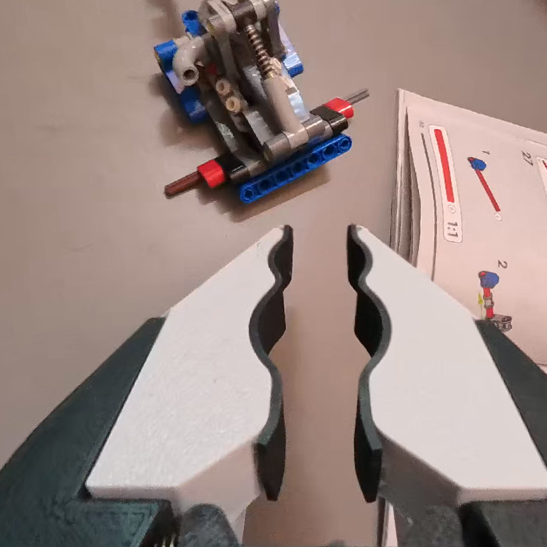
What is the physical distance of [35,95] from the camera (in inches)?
7.62

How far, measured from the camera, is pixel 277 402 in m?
0.076

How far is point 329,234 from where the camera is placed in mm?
213

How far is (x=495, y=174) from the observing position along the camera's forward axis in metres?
0.223

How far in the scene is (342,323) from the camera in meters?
0.207

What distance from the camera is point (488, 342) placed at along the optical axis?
8.4cm

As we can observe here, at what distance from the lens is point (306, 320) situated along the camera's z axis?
7.99 inches

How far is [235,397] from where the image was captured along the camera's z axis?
0.255ft

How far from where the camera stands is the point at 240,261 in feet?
0.374

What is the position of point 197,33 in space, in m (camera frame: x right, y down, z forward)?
(-0.029, -0.098, 0.188)
